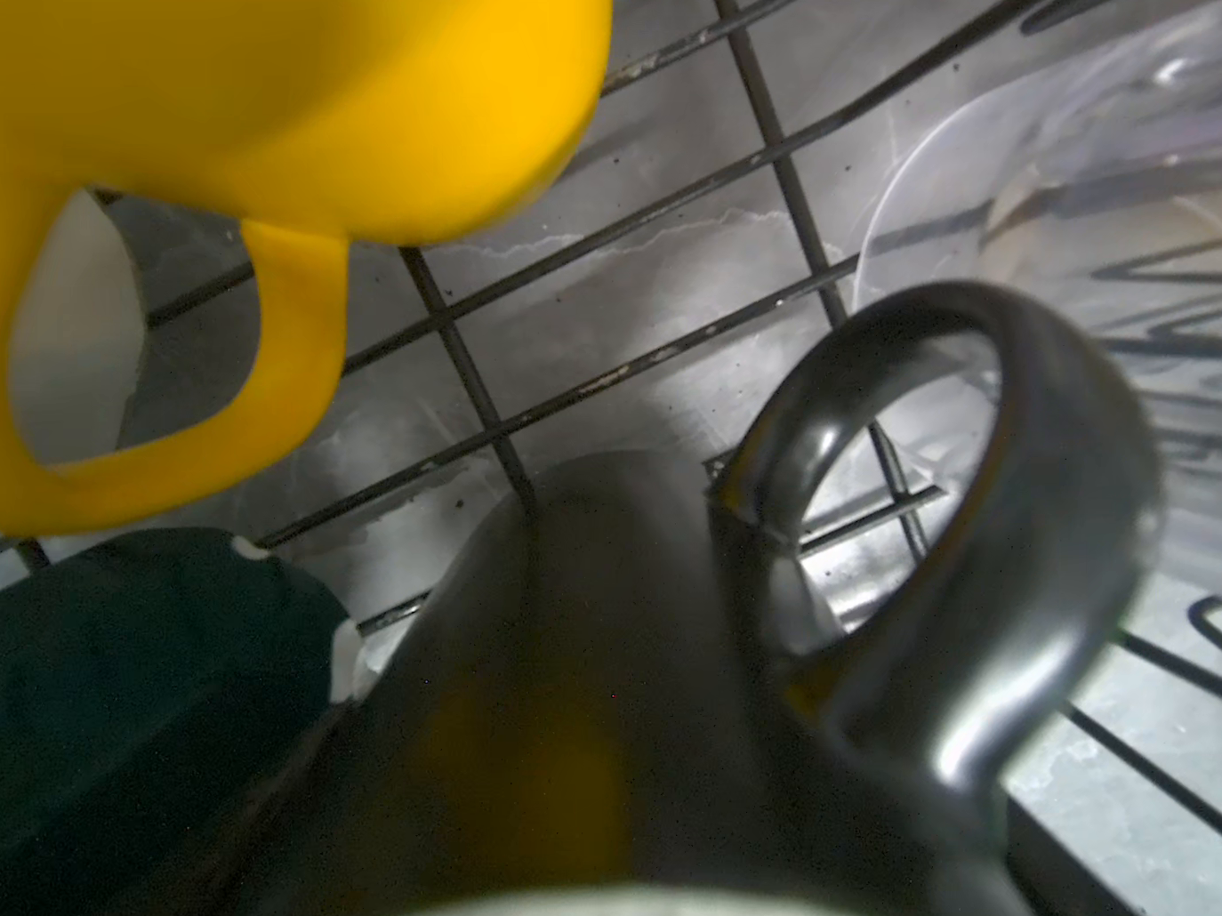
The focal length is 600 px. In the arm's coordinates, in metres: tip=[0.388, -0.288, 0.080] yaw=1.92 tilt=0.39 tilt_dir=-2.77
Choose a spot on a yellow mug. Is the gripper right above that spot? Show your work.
Yellow mug: at (308, 46)
Going straight down, the gripper lands at: (622, 585)
Offset right in the picture: about -0.025 m
Offset up in the picture: about 0.080 m
Picture right, in the arm's axes = (cos(yaw), sin(yaw)) = (cos(1.92), sin(1.92)) = (-0.342, 0.940)
Picture up, in the arm's axes = (-sin(yaw), cos(yaw)) = (-0.940, -0.342)
Move = offset right * picture right + offset up * picture up = -0.025 * (-0.342, 0.940) + 0.080 * (-0.940, -0.342) = (-0.067, -0.051) m
New position = tip + move = (0.388, -0.288) + (-0.067, -0.051) = (0.321, -0.339) m
Length of the move = sqrt((-0.067)^2 + (-0.051)^2) = 0.084 m
Lined up (within 0.02 m)? 0.084 >= 0.02, so no
